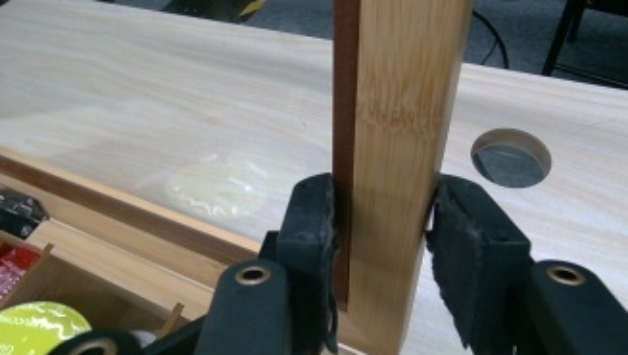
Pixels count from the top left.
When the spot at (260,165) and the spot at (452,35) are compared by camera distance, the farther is the spot at (260,165).
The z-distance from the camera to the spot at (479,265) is 7.1 centimetres.
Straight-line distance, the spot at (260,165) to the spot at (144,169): 8.3 centimetres.
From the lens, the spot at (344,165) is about 8.4 centimetres away.
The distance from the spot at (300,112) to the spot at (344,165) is 23.6 centimetres.
